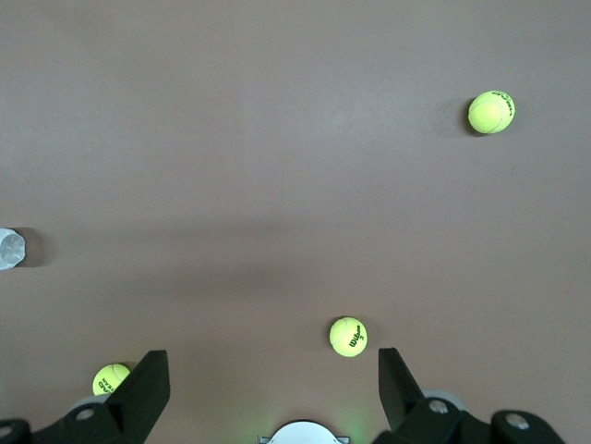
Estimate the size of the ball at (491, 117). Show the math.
True size ≈ 6.5 cm
Edges: (491, 91), (491, 133)
Apparent size = 133 - 91 = 42 px
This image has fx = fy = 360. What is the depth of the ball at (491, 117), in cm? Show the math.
Distance = focal length × true size / apparent size = 360 × 6.5 / 42 = 55.7 cm
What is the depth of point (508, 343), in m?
0.68
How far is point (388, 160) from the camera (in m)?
0.63
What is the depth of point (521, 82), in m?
0.60
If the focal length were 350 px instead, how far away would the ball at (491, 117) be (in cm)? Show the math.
Distance = focal length × true size / apparent size = 350 × 6.5 / 42 = 54.2 cm
